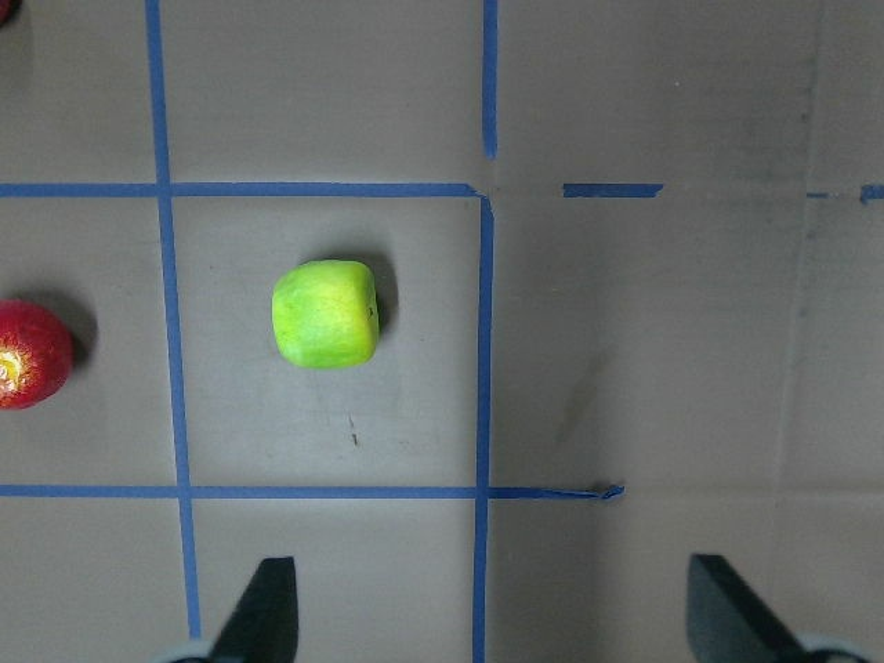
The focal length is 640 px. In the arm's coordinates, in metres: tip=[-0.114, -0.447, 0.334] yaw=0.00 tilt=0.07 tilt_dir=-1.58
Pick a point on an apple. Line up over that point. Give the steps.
Apple: pixel (35, 339)
Spot straight below the gripper: (461, 332)
Error right in the picture ~ -0.295 m
Error up in the picture ~ 0.009 m
Picture right, in the arm's axes = (cos(yaw), sin(yaw)) = (cos(0.00), sin(0.00)) = (1.000, 0.000)
Picture up, in the arm's axes = (-sin(yaw), cos(yaw)) = (0.000, 1.000)
Move = error right * picture right + error up * picture up = -0.295 * (1.000, 0.000) + 0.009 * (0.000, 1.000) = (-0.295, 0.009) m
New position = tip + move = (-0.114, -0.447) + (-0.295, 0.009) = (-0.409, -0.438) m
Distance to move = sqrt((-0.295)**2 + 0.009**2) = 0.295 m
Lined up before moving (within 0.02 m)? 0.295 >= 0.02, so no
